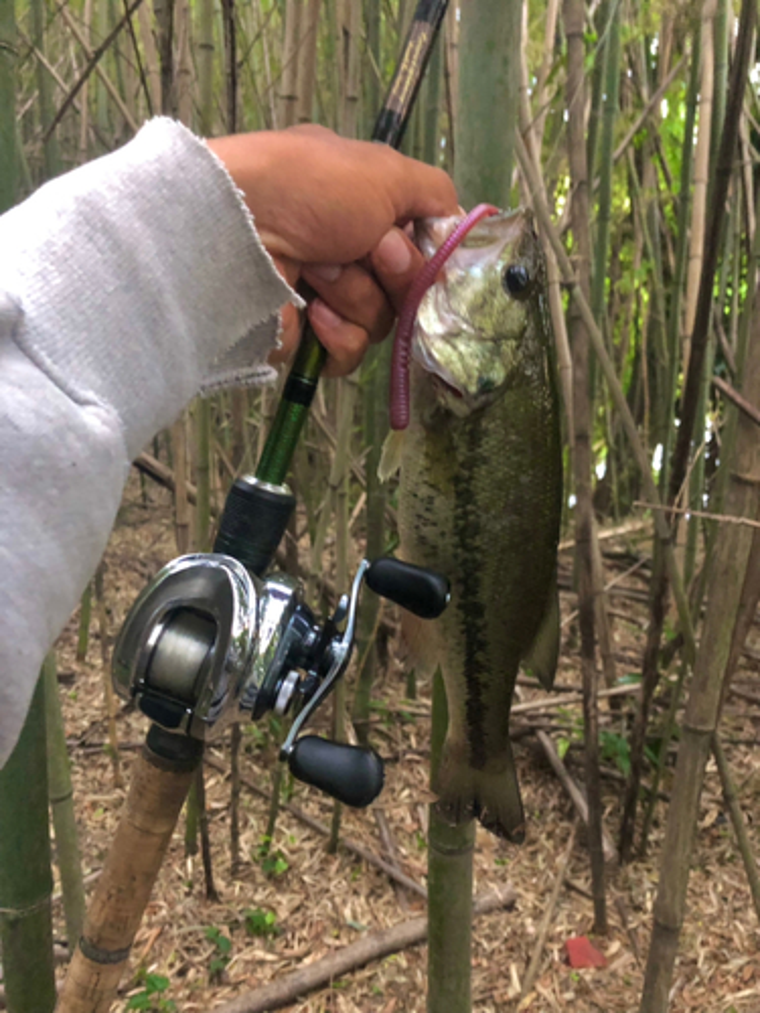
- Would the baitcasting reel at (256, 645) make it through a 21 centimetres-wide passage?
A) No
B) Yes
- B) Yes
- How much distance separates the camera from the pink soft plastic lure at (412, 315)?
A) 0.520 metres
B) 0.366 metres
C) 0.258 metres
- A) 0.520 metres
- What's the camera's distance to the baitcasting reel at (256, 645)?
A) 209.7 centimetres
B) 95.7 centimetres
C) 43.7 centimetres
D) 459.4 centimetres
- C) 43.7 centimetres
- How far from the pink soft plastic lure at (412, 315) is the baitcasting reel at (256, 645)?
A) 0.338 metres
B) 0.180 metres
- B) 0.180 metres
